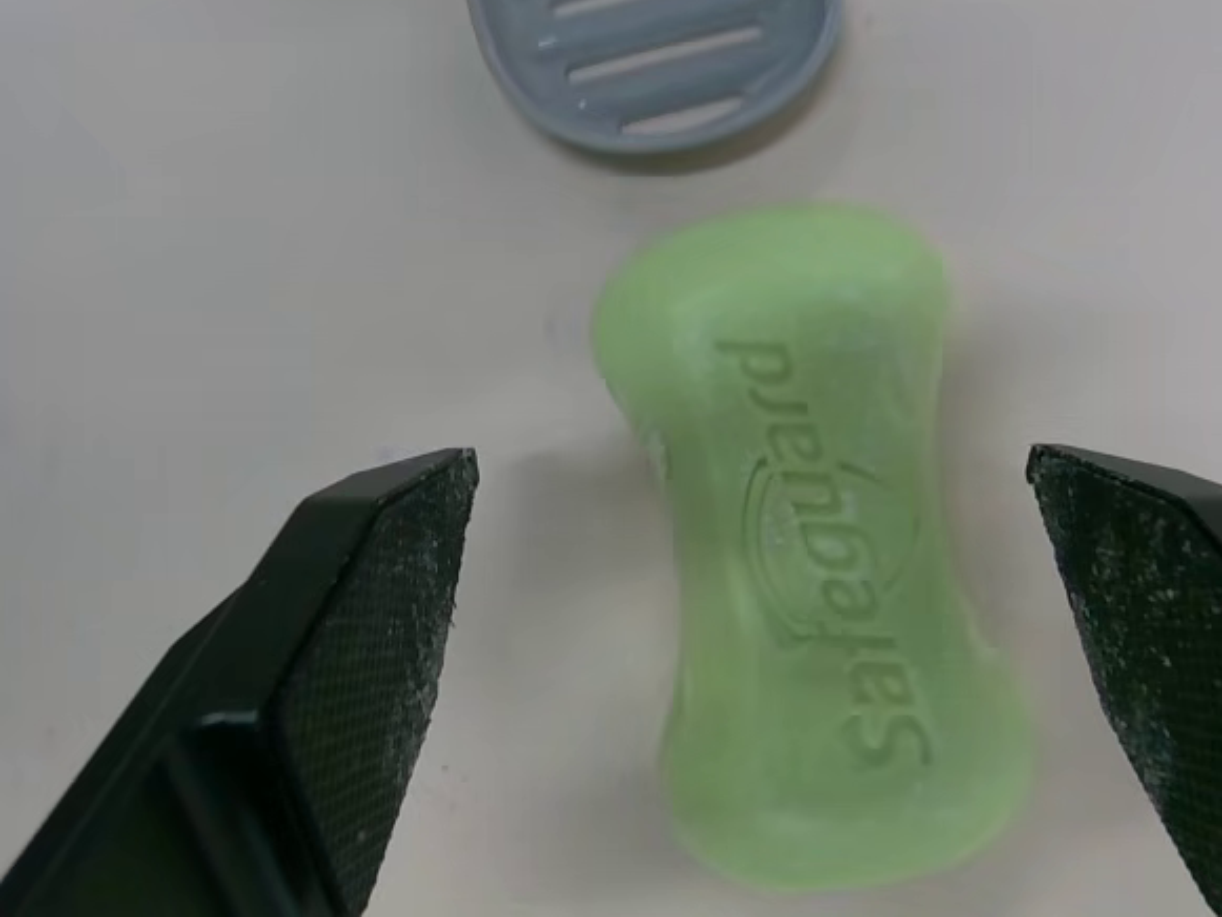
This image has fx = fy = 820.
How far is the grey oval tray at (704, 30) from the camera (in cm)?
12.3
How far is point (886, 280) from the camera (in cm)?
10.1
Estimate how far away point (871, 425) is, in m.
0.099
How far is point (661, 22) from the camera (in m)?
0.122
